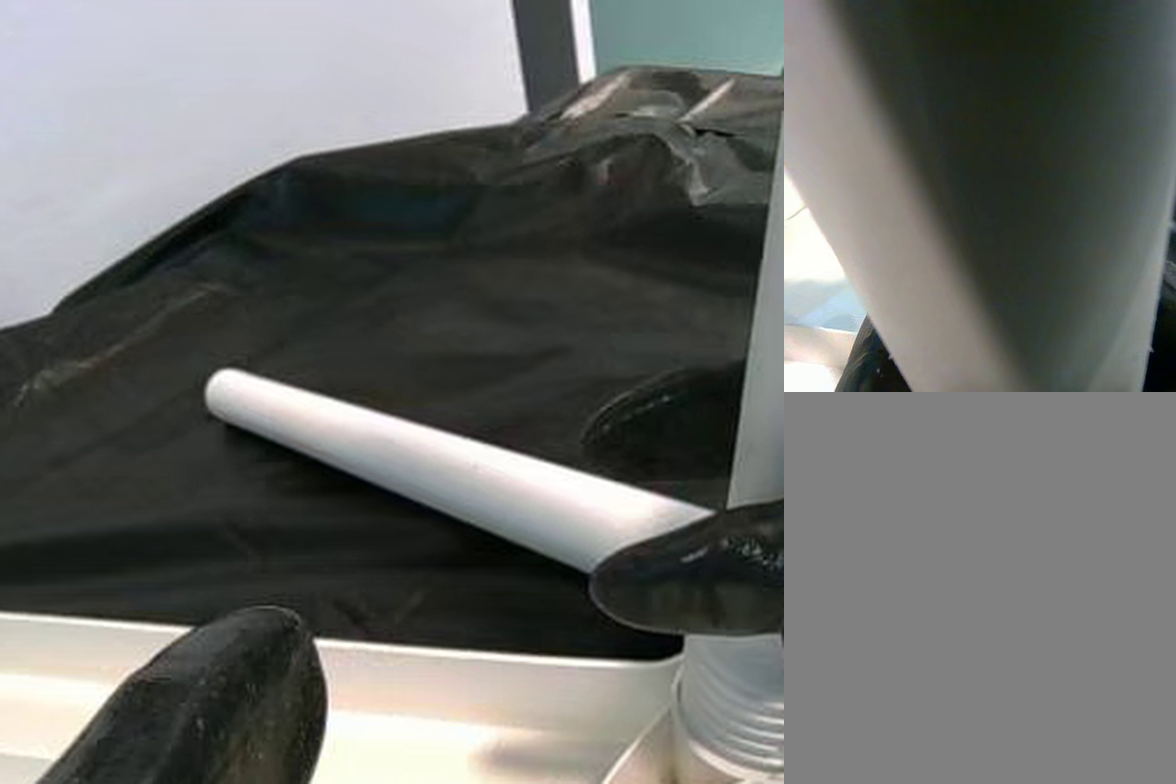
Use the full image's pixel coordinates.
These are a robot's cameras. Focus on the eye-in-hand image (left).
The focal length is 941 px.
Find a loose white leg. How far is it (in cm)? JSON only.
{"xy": [419, 461], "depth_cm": 35.8}
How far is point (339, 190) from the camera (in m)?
0.57
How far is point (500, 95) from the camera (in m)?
0.79
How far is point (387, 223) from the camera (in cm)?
55.9
